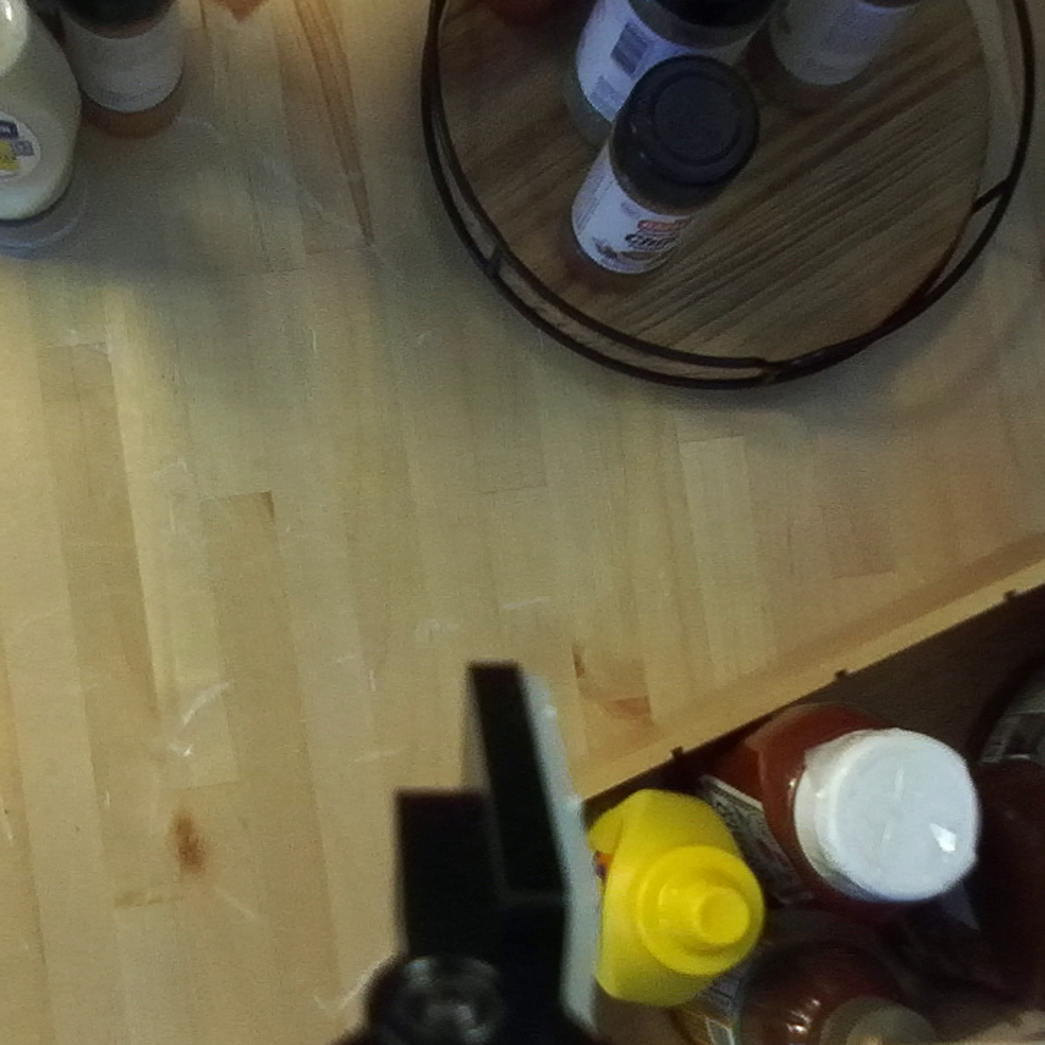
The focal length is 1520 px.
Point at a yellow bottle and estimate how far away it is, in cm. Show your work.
Position in the image: (679, 904)
Edges: (670, 792), (685, 1001)
Size in the image = √((685 - 670)² + (1001 - 792)²) = 210 px
True size ≈ 6.8 cm
Distance = focal length · true size / size in the image = 1520 · 6.8 / 210 = 49.2 cm
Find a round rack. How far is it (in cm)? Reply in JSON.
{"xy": [862, 211], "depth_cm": 60.7}
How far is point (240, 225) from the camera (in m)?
0.612
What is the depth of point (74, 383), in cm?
60.2
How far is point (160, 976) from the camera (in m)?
0.591
